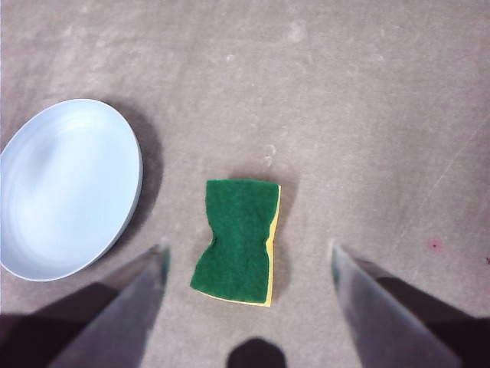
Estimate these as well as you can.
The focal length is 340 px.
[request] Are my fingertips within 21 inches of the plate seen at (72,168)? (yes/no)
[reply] Yes
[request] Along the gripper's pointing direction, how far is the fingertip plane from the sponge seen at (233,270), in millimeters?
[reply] Projected onto the approach axis, the distance from the fingertips to the sponge seen at (233,270) comes to 117 millimeters.
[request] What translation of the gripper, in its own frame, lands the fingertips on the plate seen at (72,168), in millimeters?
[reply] The TCP reaches the plate seen at (72,168) after a tool-frame translation of 199 millimeters left, 53 millimeters down and 253 millimeters forward.
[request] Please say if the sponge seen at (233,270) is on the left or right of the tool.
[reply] Relative to the end effector, the sponge seen at (233,270) falls on the left.
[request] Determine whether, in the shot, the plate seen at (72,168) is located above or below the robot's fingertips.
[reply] In the shot, the plate seen at (72,168) is above the robot's fingertips.
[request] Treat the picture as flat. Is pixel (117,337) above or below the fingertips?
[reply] In the picture, pixel (117,337) is below the fingertips.
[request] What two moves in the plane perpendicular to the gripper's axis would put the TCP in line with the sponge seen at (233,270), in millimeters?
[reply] The in-plane displacement from the gripper axis to the sponge seen at (233,270) amounts to 13 millimeters left and 93 millimeters down.
